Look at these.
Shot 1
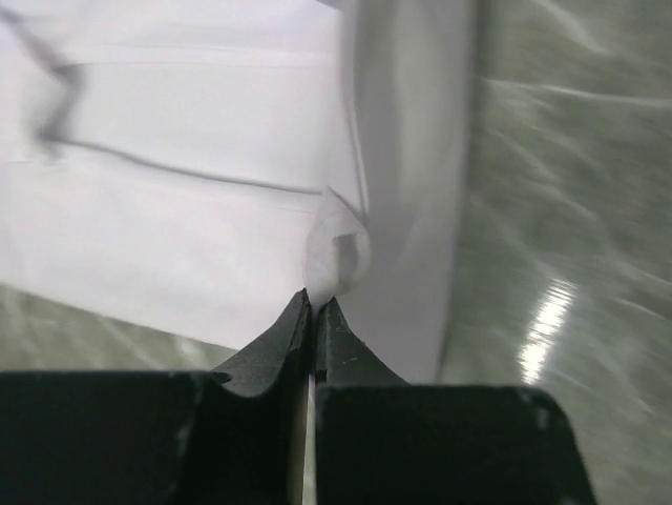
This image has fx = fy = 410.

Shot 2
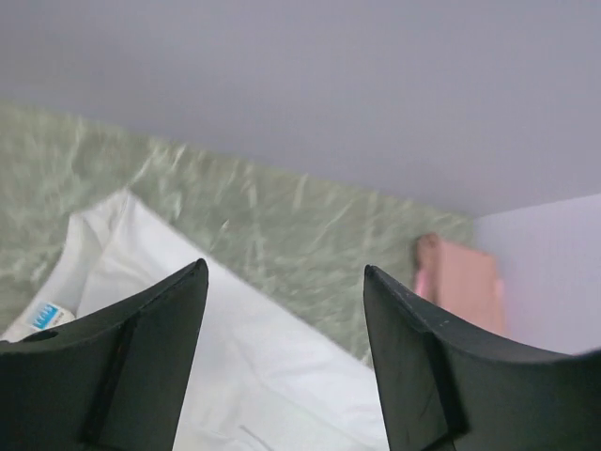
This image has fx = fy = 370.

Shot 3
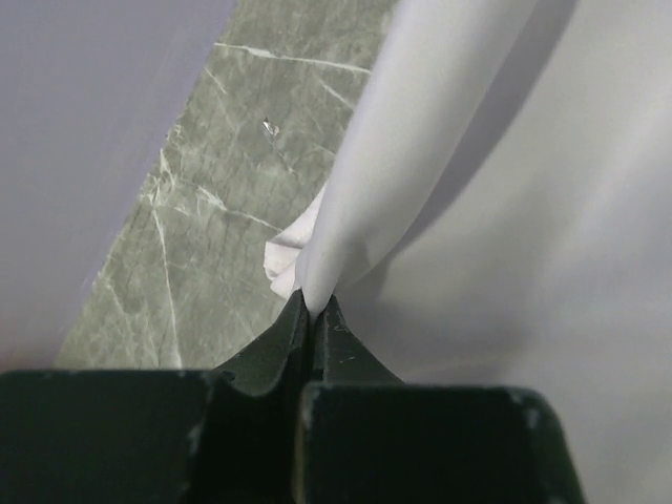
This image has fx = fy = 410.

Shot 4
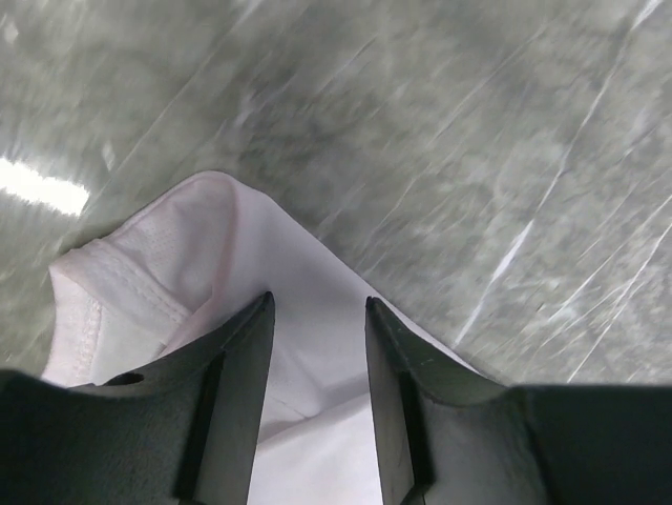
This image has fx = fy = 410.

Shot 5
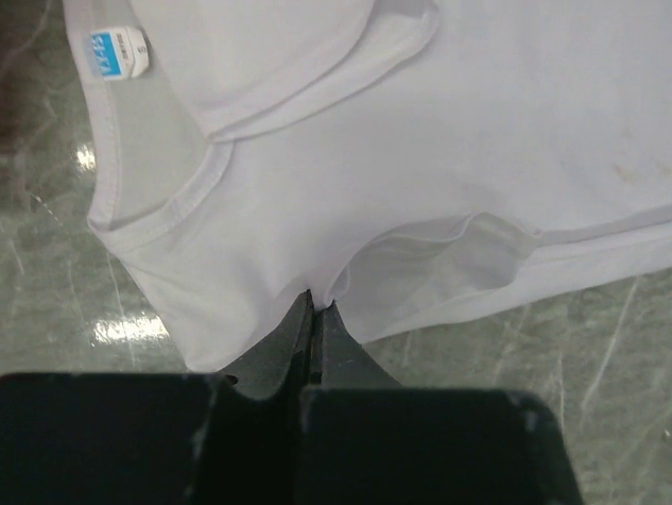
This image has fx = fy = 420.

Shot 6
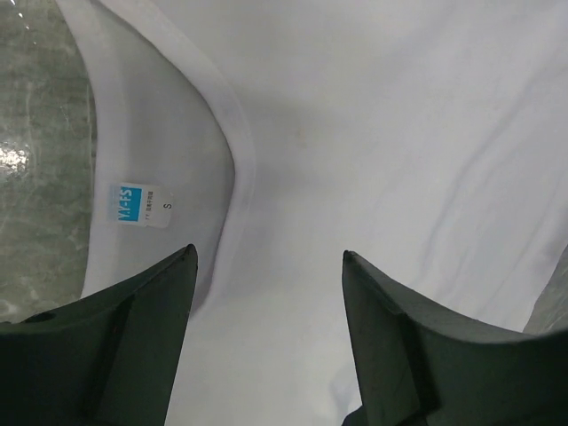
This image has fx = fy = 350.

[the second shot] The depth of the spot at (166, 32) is 26.6cm.
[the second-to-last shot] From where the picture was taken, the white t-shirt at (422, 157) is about 26.2cm away.
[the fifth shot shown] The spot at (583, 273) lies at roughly 28.3cm from the camera.
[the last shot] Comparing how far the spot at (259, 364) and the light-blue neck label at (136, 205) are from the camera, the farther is the spot at (259, 364).
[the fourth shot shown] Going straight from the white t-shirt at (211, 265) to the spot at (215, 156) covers 3.5cm.
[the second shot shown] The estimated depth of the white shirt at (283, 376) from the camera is 45.8cm.
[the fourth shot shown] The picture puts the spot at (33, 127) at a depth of 10.4cm.
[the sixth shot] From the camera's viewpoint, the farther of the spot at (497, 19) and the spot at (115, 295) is the spot at (497, 19).
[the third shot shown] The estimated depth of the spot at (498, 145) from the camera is 16.9cm.
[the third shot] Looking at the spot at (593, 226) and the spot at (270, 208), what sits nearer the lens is the spot at (593, 226).
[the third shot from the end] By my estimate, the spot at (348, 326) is 16.8cm from the camera.
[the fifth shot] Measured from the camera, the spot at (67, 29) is 22.2cm away.
